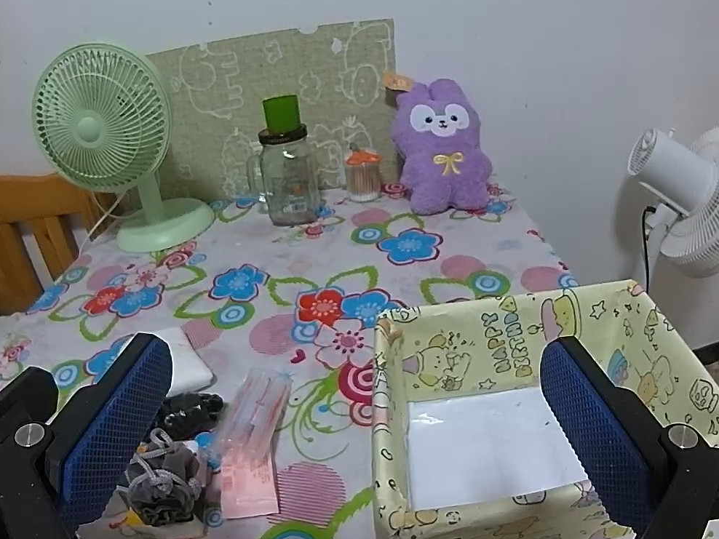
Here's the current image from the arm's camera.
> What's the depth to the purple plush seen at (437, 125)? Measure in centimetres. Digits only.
66.1
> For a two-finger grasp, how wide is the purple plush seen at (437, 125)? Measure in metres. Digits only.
0.121
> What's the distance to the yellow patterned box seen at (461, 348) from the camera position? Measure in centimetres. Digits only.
30.0
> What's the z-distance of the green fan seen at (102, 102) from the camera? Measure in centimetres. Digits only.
50.8
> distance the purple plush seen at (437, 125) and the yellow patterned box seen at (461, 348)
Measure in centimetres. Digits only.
42.9
